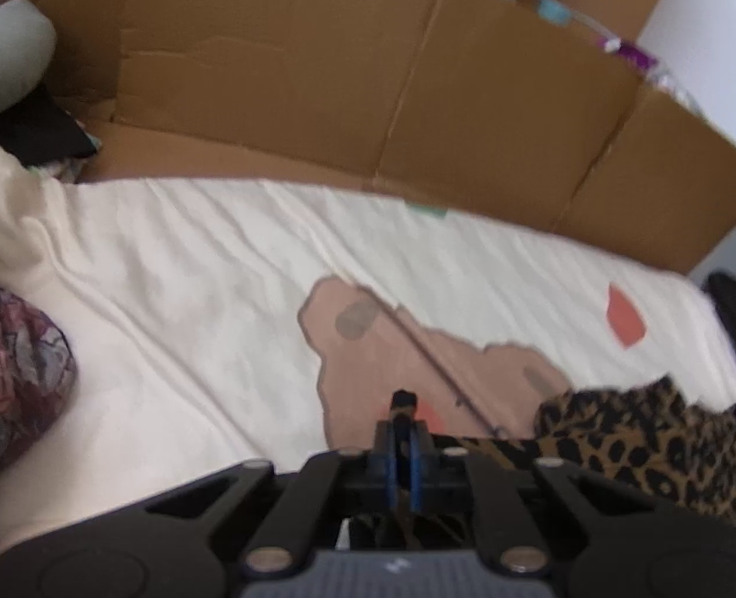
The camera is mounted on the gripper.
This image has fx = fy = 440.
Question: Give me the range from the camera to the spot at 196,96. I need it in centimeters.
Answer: Depth: 36.4 centimeters.

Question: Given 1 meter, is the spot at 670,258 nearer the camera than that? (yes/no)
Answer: Yes.

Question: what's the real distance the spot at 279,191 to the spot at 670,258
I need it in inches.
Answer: That's roughly 18.5 inches.

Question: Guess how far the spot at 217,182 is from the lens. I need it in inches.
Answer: Roughly 12.3 inches from the viewpoint.

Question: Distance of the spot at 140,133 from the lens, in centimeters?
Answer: Around 37.4 centimeters.

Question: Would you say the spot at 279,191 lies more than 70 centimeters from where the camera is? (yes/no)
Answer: No.

